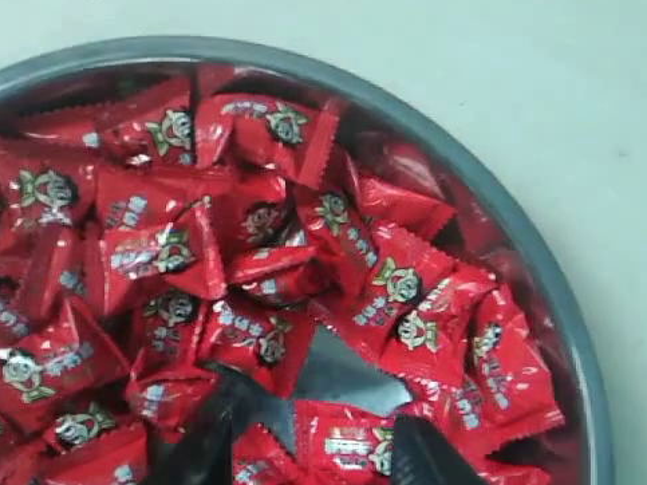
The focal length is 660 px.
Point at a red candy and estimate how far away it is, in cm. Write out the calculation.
Pixel: (284, 137)
Opposite edges: (196, 125), (330, 149)
Size in pixels = sqrt((330 - 196)**2 + (149 - 125)**2) = 136 px
Physical size ~ 4.1 cm
Distance from the camera = focal length * physical size / size in pixels = 660 * 4.1 / 136 = 19.9 cm
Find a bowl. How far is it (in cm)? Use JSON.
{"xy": [403, 146], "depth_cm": 20.4}
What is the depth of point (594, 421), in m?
0.187
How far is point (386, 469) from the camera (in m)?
0.202
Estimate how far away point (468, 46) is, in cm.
24.4
